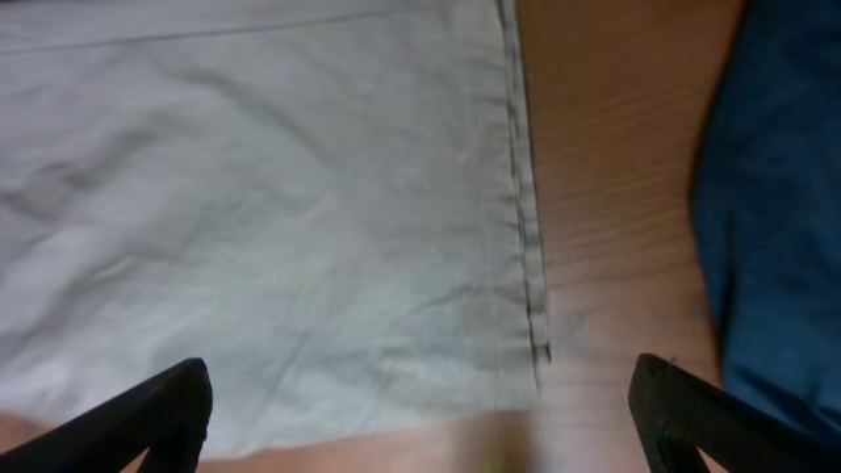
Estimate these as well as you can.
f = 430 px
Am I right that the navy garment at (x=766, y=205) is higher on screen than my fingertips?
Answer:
Yes.
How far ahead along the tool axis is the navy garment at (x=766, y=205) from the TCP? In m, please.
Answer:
0.107 meters from the fingertips.
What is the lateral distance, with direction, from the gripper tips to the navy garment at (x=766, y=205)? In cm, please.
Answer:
Approximately 15.7 centimeters right.
